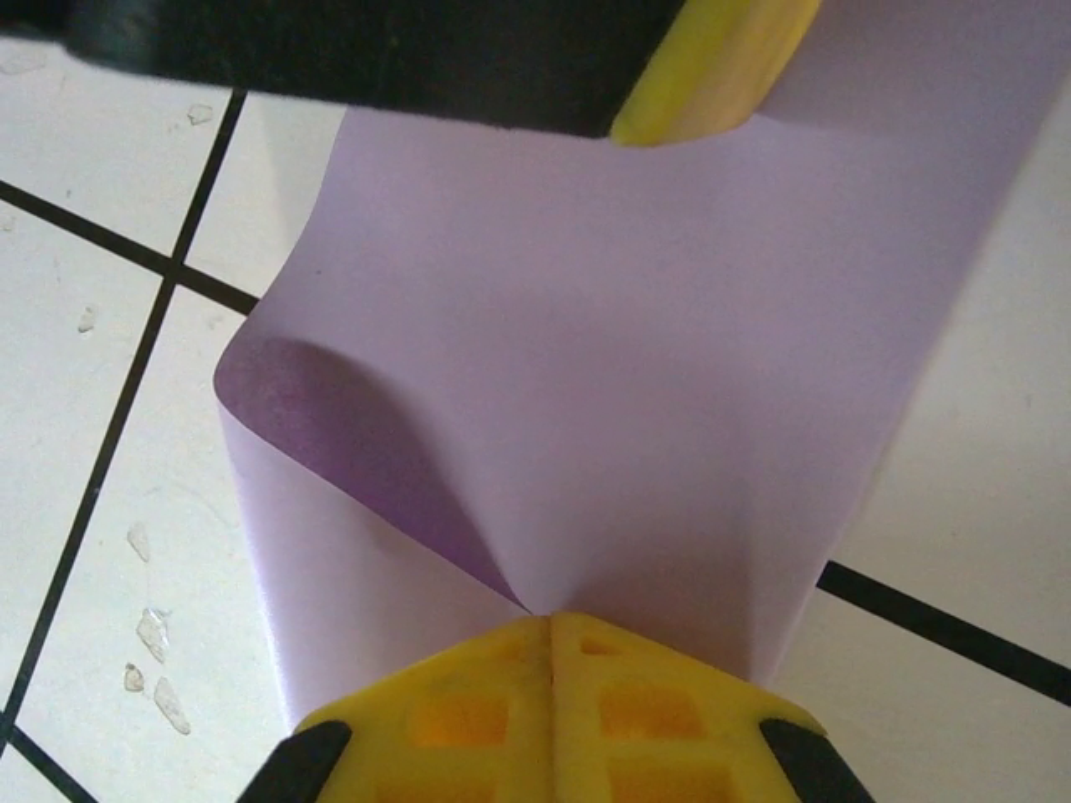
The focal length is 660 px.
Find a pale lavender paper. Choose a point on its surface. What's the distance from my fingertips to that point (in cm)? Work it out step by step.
Where the fingertips would meet: at (549, 652), depth ~ 9.3 cm
Pale lavender paper: at (604, 372), depth ~ 9.6 cm
Ahead = object depth - fingertip depth = 9.6 - 9.3 = 0.3 cm
Right of the fingertips ~ 0.8 cm
Down from the fingertips ~ -4.0 cm
Straight-line distance = sqrt(ahead**2 + right**2 + down**2) = sqrt(0.3**2 + 0.8**2 + (-4.0)**2) = 4.1 cm
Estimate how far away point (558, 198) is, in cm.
10.1
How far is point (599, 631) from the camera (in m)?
0.083
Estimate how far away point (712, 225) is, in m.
0.092
